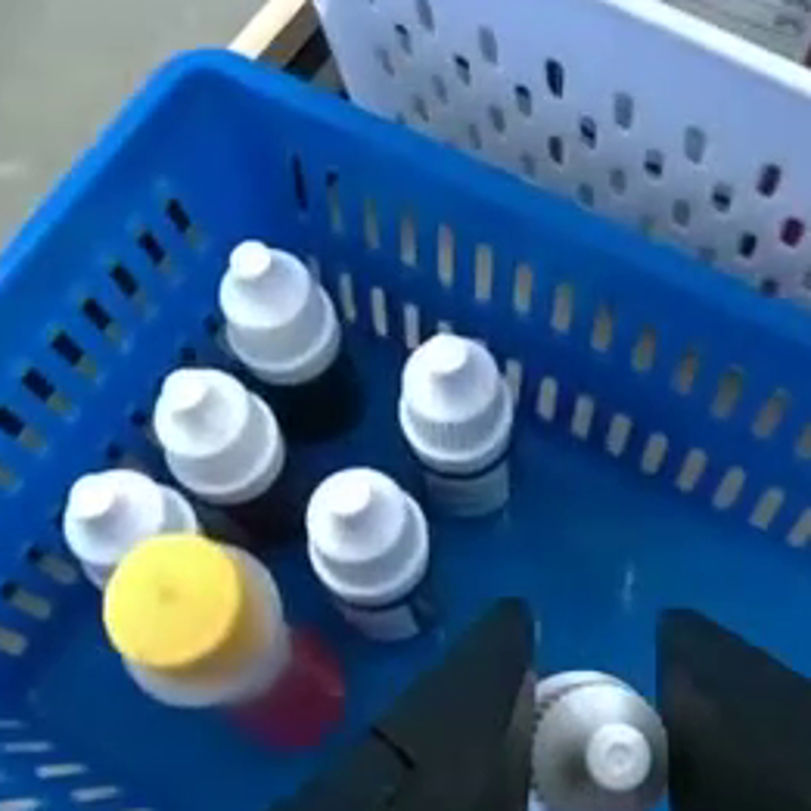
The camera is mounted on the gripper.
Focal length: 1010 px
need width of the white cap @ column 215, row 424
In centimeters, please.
2.2 cm

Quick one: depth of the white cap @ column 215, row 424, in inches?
5.8 in

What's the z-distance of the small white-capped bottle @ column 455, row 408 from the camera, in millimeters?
147 mm

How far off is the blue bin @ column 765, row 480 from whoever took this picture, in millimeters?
163 mm

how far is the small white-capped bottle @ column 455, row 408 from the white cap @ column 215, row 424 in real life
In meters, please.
0.035 m

